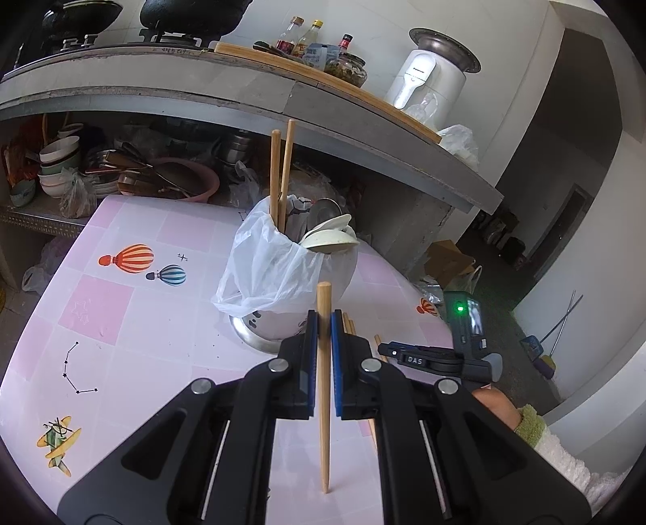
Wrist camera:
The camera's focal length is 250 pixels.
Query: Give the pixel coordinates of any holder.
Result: 290,258
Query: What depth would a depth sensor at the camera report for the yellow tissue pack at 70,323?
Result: Can't see any yellow tissue pack.
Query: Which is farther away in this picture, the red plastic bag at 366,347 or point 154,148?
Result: Red plastic bag not found.
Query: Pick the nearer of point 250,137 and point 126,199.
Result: Point 126,199.
